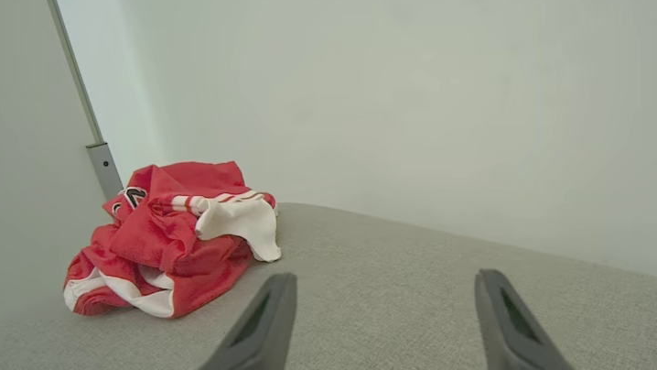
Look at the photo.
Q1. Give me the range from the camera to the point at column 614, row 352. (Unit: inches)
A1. Maybe 9.1 inches.

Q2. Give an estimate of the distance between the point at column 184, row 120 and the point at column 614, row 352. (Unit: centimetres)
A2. 99.3 centimetres

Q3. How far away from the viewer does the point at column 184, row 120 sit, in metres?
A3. It's roughly 1.073 metres from the lens.

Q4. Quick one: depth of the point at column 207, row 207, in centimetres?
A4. 37.9 centimetres, roughly.

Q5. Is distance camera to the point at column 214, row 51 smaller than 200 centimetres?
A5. yep

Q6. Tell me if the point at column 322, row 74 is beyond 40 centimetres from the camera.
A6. yep

